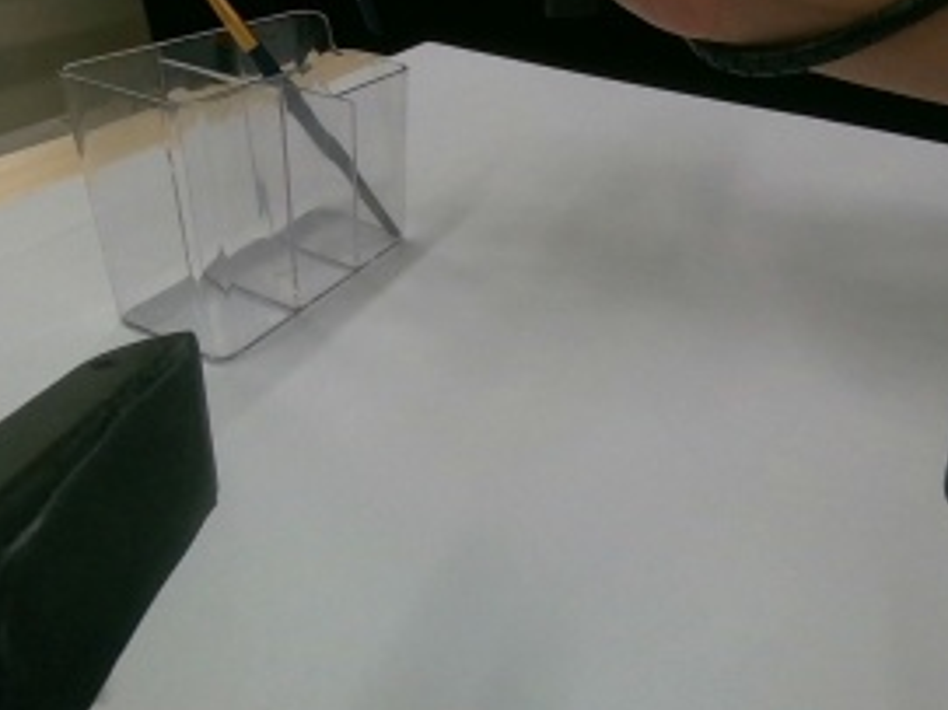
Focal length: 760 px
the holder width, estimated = 130 mm
